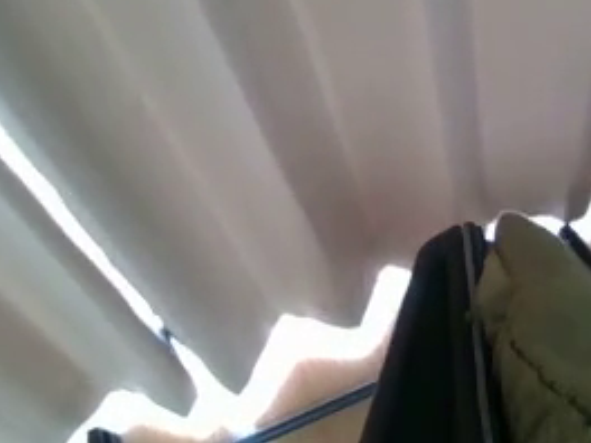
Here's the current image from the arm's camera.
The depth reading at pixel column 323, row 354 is 1067 mm.
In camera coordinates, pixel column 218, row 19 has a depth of 647 mm.
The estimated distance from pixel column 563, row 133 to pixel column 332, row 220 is 328 mm.
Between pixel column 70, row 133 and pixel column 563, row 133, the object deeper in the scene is pixel column 563, row 133.
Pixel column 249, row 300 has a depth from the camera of 986 mm.
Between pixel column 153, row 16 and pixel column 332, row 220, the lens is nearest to pixel column 153, row 16.
